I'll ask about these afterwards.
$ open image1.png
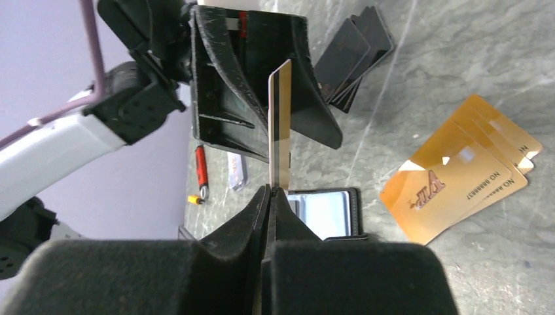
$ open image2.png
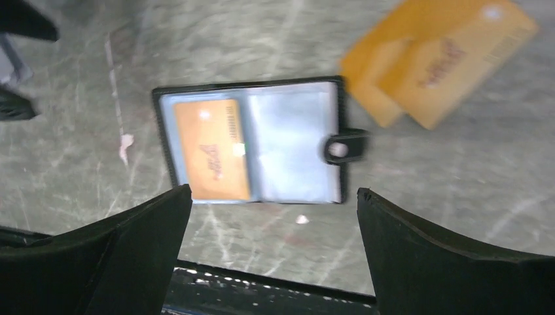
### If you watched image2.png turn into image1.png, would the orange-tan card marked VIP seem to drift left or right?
right

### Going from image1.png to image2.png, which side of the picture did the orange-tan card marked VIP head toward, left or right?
left

